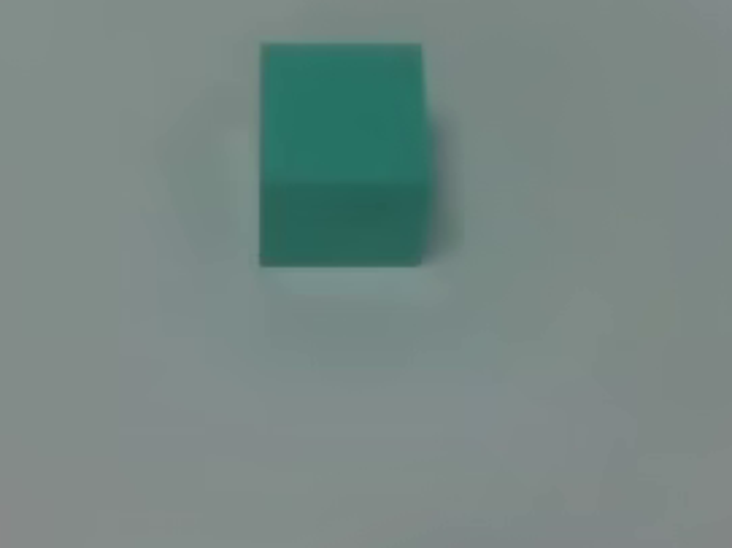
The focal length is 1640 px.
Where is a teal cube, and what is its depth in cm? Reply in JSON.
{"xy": [349, 147], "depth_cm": 38.6}
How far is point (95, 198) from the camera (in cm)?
41.7
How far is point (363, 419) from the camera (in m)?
0.382
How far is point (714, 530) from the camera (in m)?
0.370
